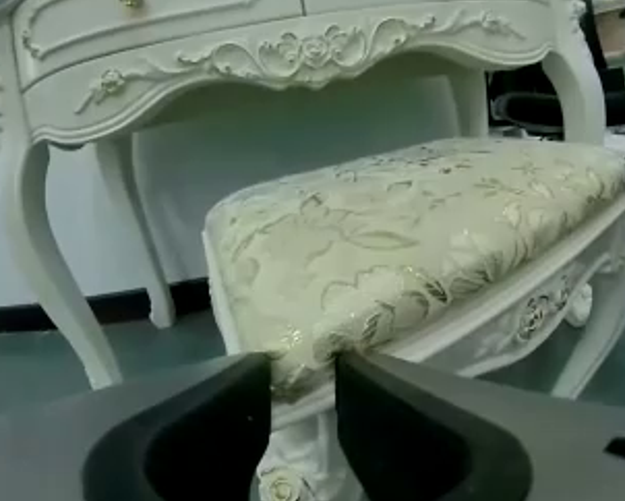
Tell me how far into the scene the spot at pixel (534, 30) sits, measured from the camera. Measure in m. No need to be exact.
=> 0.33 m.
Which of the spot at pixel (67, 154) and the spot at pixel (40, 334) is at the greater distance from the camera?
=> The spot at pixel (40, 334).
Compared with the spot at pixel (272, 137), is the spot at pixel (398, 36) closer to the camera? Write 1 for yes and 0 for no.
=> 1
What's the as-the-crow-flies distance from the spot at pixel (534, 30) to the spot at pixel (272, 137) (m)? No need to be exact.
=> 0.61 m.
what is distance of the spot at pixel (301, 34) to the camera
Measure in m. No need to be exact.
=> 0.32 m.
How far does the spot at pixel (67, 154) sit from the spot at pixel (40, 334) (m)? No need to be exact.
=> 0.62 m.
